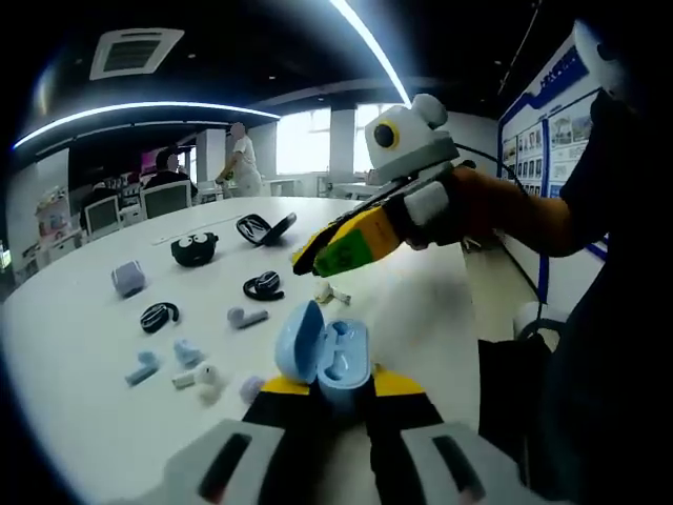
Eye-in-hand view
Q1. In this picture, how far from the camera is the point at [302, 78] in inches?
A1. 115.7

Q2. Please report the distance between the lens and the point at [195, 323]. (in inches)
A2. 6.2

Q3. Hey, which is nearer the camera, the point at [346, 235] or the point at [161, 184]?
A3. point at [346, 235]

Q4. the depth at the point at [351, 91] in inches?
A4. 137.1

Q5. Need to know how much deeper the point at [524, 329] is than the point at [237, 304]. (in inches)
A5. 4.4

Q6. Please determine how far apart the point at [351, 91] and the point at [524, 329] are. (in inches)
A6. 190.7

